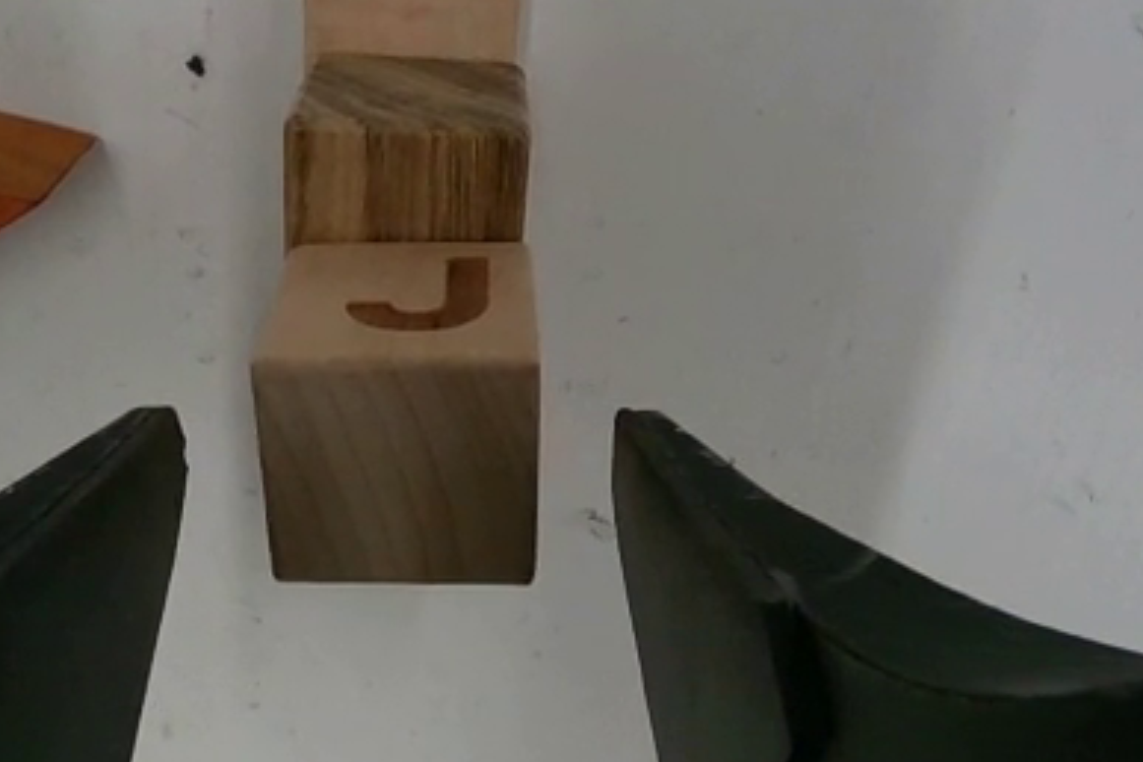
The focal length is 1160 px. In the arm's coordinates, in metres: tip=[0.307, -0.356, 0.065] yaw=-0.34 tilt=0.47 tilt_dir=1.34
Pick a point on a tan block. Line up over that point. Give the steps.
Tan block: pixel (397, 358)
Where the gripper would land: (388, 434)
Gap right in the picture ≈ 0.003 m
Gap up in the picture ≈ 0.023 m
Picture right, in the arm's axes = (cos(yaw), sin(yaw)) = (cos(-0.34), sin(-0.34)) = (0.943, -0.333)
Picture up, in the arm's axes = (-sin(yaw), cos(yaw)) = (0.333, 0.943)
Move = gap right × picture right + gap up × picture up = 0.003 × (0.943, -0.333) + 0.023 × (0.333, 0.943) = (0.010, 0.021) m
Goal = tip + move = (0.307, -0.356) + (0.010, 0.021) = (0.317, -0.335) m
Length of the move = √(0.010² + 0.021²) = 0.023 m
Lined up before the move (within 0.02 m)? 0.023 ≥ 0.02, so no
